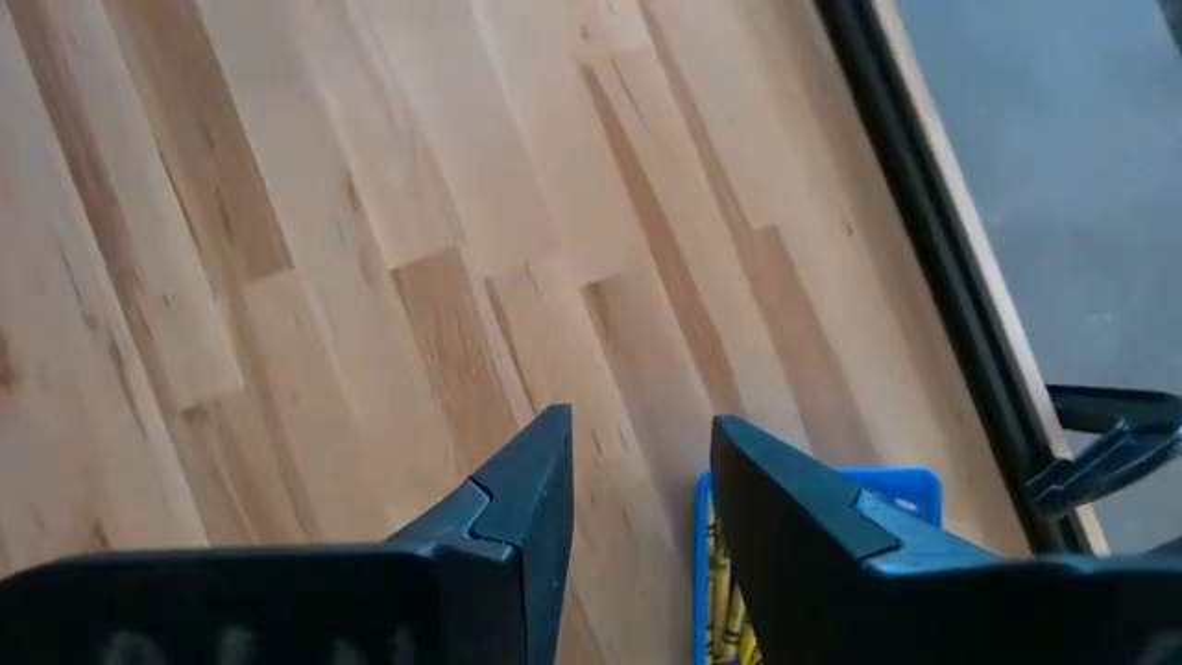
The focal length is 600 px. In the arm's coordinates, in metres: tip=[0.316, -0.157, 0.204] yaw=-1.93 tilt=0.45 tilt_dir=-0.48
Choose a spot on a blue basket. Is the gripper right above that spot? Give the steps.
Blue basket: at (909, 488)
Spot straight below the gripper: (599, 402)
Error right in the image ~ 0.143 m
Error up in the image ~ -0.038 m
Image right, in the arm's axes = (cos(yaw), sin(yaw)) = (cos(-1.93), sin(-1.93)) = (-0.352, -0.936)
Image up, in the arm's axes = (-sin(yaw), cos(yaw)) = (0.936, -0.352)
Move = error right * image right + error up * image up = 0.143 * (-0.352, -0.936) + (-0.038) * (0.936, -0.352) = (-0.086, -0.120) m
New position = tip + move = (0.316, -0.157) + (-0.086, -0.120) = (0.230, -0.277) m
Distance to move = sqrt((-0.086)**2 + (-0.120)**2) = 0.148 m
Lined up (within 0.02 m)? 0.148 >= 0.02, so no
